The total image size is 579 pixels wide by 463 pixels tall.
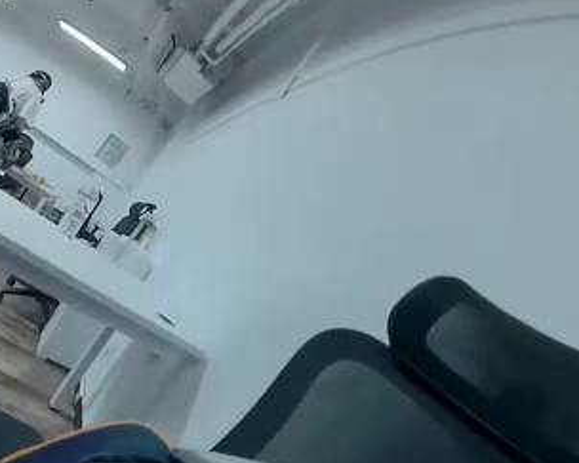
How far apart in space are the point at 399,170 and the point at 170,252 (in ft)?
3.593

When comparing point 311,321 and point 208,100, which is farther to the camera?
point 208,100

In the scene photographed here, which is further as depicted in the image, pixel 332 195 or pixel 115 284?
pixel 332 195

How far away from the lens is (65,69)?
3880 millimetres

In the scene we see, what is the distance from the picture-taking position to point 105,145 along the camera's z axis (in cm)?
451.6

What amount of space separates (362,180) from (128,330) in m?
0.712

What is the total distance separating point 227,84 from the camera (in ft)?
11.982

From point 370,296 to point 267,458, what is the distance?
35.8 cm

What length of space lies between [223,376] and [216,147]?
179.9 centimetres

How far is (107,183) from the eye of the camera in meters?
4.606

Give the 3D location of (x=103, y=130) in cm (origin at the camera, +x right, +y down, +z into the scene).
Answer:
(-309.0, -201.6, 446.1)

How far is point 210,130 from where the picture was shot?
2630 millimetres

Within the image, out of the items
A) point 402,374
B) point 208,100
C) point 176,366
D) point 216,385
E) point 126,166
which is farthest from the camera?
point 126,166

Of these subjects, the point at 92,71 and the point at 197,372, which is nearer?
the point at 197,372

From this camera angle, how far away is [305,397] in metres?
0.360

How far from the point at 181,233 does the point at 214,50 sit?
2.088 meters

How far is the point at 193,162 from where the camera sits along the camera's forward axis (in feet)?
7.599

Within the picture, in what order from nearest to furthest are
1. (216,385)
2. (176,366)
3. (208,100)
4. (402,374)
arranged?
(402,374), (216,385), (176,366), (208,100)

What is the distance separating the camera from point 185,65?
3.062 metres

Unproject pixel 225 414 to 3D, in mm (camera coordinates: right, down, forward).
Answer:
(-114, 394, 536)

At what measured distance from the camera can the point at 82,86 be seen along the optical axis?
4.114 m

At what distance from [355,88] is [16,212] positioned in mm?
1302

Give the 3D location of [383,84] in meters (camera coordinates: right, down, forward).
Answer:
(0.358, -0.522, 1.086)
